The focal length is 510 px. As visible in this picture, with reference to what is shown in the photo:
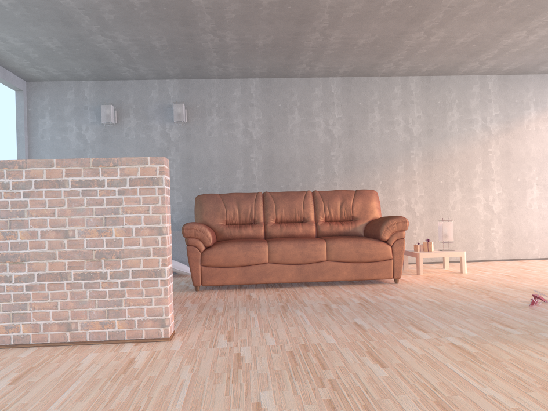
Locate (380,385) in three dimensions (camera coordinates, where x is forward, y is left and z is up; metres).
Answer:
(2.08, -0.43, -0.73)

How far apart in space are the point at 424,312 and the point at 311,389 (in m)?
1.72

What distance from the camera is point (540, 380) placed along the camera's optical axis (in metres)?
2.08

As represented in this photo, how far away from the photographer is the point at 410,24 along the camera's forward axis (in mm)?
4909

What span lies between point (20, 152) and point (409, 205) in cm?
497

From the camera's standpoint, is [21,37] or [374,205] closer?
[21,37]

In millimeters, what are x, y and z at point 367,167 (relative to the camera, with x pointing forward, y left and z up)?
(6724, -1219, 499)

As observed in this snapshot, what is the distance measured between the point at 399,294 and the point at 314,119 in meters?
3.07

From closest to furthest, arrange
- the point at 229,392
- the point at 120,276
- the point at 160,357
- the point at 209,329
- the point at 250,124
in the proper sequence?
the point at 229,392 → the point at 160,357 → the point at 120,276 → the point at 209,329 → the point at 250,124

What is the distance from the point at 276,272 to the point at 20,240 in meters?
2.51

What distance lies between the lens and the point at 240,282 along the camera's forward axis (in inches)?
191

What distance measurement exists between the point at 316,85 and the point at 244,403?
5350mm

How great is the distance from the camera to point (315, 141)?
6.69 meters

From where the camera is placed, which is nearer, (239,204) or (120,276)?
(120,276)

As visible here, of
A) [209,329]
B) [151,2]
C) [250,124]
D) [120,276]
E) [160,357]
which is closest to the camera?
[160,357]

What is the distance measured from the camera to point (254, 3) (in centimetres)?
430

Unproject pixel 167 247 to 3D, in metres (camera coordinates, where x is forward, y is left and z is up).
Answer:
(2.95, 0.61, -0.24)

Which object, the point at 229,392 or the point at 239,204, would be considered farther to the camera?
the point at 239,204

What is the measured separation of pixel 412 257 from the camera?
674 cm

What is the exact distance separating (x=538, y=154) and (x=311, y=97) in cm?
313

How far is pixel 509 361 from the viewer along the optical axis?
2.35 meters

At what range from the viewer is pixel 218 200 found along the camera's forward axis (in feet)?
18.4

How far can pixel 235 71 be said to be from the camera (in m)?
6.31
